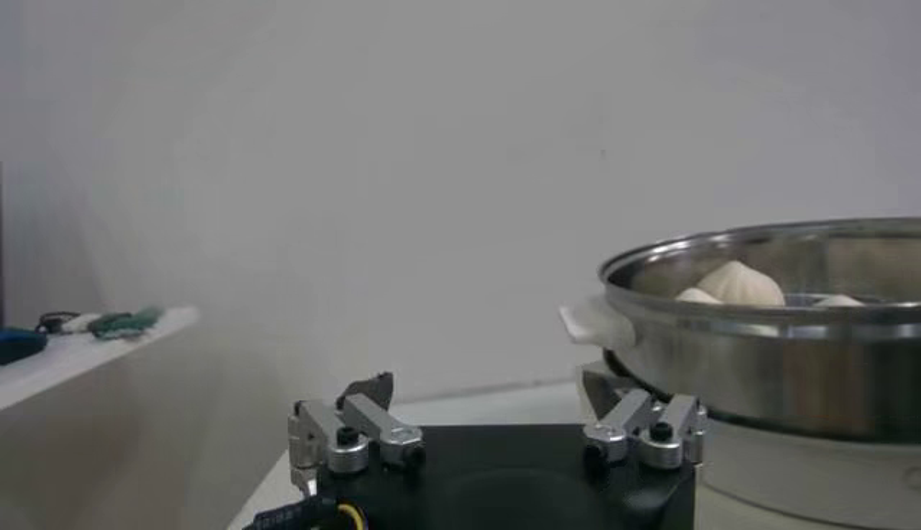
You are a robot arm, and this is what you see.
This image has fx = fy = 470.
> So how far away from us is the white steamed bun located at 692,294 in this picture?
37.0 cm.
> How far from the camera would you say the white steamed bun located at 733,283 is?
I'd say 42.3 cm.
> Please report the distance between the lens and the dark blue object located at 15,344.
Roughly 47.9 cm.
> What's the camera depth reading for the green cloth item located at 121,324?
About 52.6 cm.
